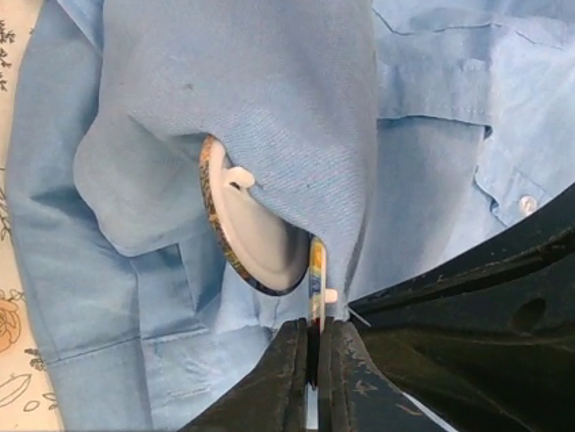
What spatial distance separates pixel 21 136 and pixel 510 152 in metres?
0.237

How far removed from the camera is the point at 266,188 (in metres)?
0.135

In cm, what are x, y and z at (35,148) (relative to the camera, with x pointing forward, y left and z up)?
(24.5, 10.1, 2.7)

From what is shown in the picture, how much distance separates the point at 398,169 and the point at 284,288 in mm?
110

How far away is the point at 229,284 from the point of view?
24.9 centimetres

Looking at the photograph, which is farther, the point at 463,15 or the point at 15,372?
the point at 463,15

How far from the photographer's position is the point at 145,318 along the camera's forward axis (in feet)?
0.812

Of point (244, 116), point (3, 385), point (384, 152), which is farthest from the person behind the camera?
point (3, 385)

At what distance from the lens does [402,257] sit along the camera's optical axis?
220 mm

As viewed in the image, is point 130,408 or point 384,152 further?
point 130,408

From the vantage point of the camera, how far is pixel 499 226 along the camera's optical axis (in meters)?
0.310

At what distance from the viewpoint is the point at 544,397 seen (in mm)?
129

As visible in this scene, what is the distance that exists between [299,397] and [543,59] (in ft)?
0.921

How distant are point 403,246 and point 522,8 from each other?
0.537ft

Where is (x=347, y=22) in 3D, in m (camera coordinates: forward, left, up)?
(0.146, -0.015, 0.047)

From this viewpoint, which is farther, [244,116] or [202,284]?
[202,284]

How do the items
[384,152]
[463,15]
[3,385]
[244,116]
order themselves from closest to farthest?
1. [244,116]
2. [384,152]
3. [3,385]
4. [463,15]

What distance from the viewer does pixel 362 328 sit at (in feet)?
0.513

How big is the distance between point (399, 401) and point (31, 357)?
0.216 m

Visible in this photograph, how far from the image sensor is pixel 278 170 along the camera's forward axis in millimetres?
134

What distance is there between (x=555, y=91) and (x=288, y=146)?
241 mm

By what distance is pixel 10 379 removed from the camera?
256 millimetres

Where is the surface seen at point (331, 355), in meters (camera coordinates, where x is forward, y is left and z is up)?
(0.112, -0.009, -0.027)
